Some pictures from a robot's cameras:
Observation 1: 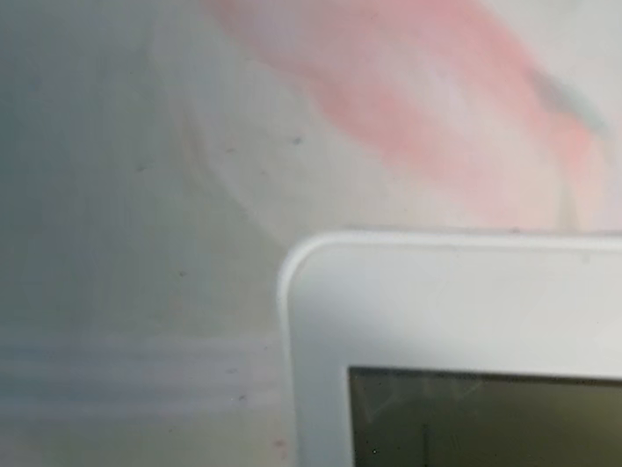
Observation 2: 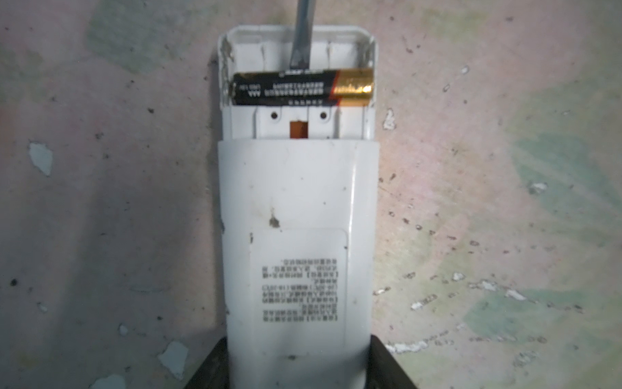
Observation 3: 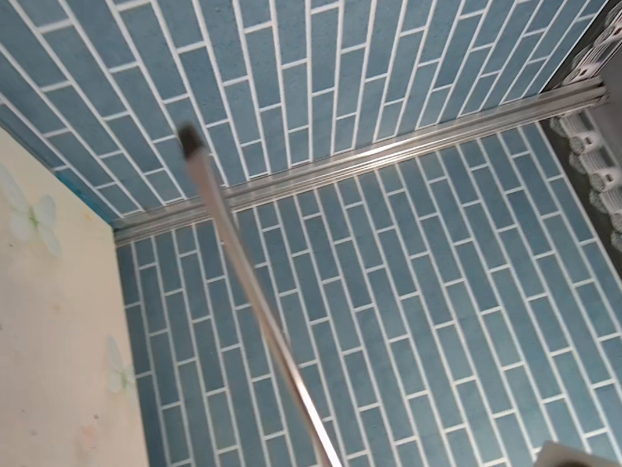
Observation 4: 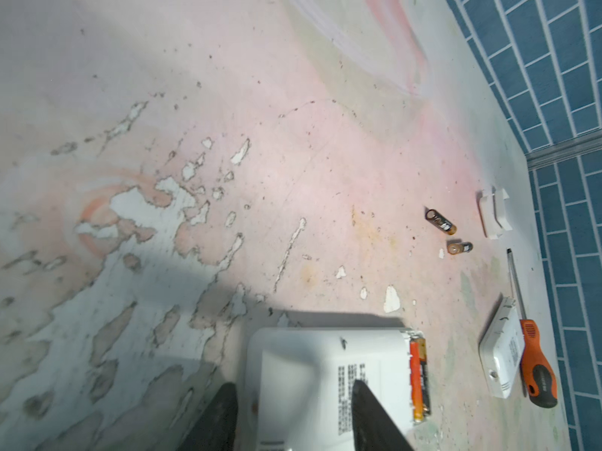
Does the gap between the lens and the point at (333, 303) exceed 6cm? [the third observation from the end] Yes
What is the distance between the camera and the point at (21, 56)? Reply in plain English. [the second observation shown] Maybe 8.5cm.
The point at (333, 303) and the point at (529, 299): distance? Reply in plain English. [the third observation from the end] Around 8.5cm.
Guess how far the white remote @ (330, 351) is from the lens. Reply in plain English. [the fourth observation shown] 10.9cm or so.
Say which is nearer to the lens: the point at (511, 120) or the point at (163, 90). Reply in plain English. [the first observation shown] Going with the point at (163, 90).
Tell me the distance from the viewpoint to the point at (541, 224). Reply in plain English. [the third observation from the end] It's roughly 9.7cm from the lens.
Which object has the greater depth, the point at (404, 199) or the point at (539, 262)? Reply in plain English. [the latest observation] The point at (539, 262) sits farther back.
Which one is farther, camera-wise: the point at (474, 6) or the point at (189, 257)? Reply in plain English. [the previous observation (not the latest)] The point at (189, 257) is the farther one.
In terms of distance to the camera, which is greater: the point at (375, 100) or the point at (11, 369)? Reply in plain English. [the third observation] The point at (375, 100) is further away.
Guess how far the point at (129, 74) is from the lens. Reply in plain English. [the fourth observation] The depth is 9.6cm.
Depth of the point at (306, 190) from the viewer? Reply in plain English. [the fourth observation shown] I'd say 14.4cm.
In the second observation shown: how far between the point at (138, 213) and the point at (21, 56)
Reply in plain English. It's about 6.9cm.
